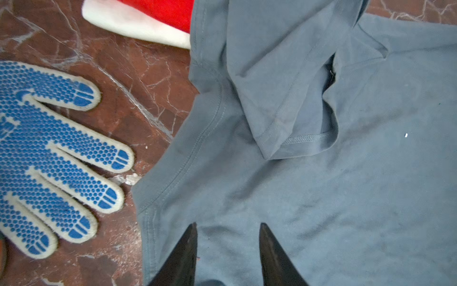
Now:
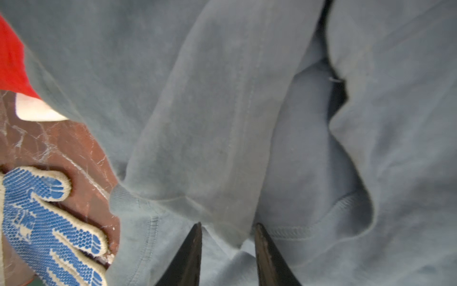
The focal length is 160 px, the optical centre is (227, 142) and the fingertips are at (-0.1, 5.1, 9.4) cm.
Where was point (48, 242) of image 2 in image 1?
[31, 157]
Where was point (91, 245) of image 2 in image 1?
[113, 161]
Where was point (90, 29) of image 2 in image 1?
out of view
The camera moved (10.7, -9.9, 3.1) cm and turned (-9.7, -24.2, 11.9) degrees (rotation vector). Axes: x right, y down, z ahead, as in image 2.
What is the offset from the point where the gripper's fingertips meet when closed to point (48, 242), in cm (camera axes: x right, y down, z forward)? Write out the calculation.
Match in image 1: (31, 157)
Lens distortion: small
Without the rotation = (31, 157) rotated by (9.7, 24.2, -11.9) degrees = (150, 152)
Disparity in x = 150 - 48 = 102 px
Pixels from centre = 150 - 227 = -77 px
Depth = (focal length * move right - pixels from centre * move ahead) / disparity = (160 * 10.7 - (-77) * 3.1) / 102 = (1712 - (-238.7)) / 102 = 1950.7 / 102 = 19.1 cm
Right of the camera ~ -21.4 cm
Down from the camera ~ 11.2 cm
From the fingertips = (right, down, depth) - fingertips = (-21.4, 11.2, 19.1) - (-0.1, 5.1, 9.4) = (-21.3, 6.1, 9.7) cm
Would closing now pinch that exact spot? no
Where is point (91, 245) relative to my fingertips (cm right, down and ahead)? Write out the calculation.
Match in image 1: (113, 161)
Lens distortion: small
Without the rotation = (113, 161) rotated by (9.7, 24.2, -11.9) degrees = (198, 145)
Disparity in x = 198 - 91 = 107 px
Pixels from centre = 198 - 227 = -29 px
Depth = (focal length * move right - pixels from centre * move ahead) / disparity = (160 * 10.7 - (-29) * 3.1) / 107 = (1712 - (-89.9)) / 107 = 1801.9 / 107 = 16.8 cm
Right of the camera ~ -14.3 cm
Down from the camera ~ 10.1 cm
From the fingertips = (right, down, depth) - fingertips = (-14.3, 10.1, 16.8) - (-0.1, 5.1, 9.4) = (-14.2, 5.0, 7.4) cm
Would closing now pinch that exact spot? no
